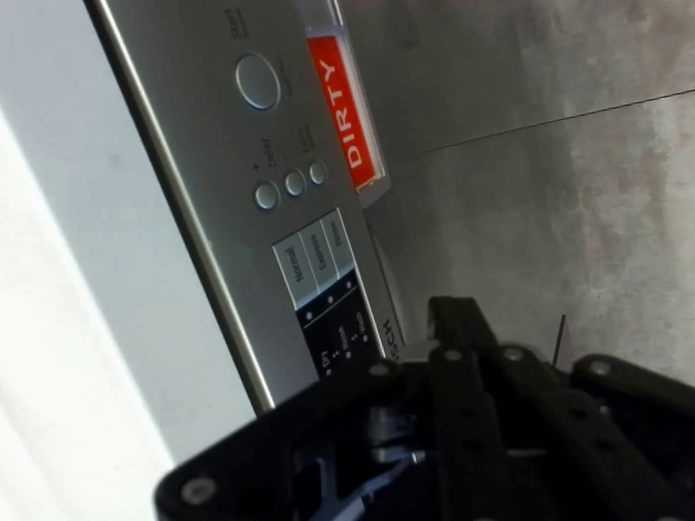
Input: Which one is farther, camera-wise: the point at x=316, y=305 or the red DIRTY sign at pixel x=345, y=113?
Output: red DIRTY sign at pixel x=345, y=113
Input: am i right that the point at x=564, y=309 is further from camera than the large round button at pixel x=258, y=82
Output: yep
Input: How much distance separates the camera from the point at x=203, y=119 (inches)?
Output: 7.4
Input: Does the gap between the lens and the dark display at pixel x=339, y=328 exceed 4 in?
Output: yep
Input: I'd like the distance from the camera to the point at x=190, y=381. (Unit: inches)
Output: 7.0
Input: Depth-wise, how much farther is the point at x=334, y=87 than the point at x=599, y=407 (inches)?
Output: 6.6
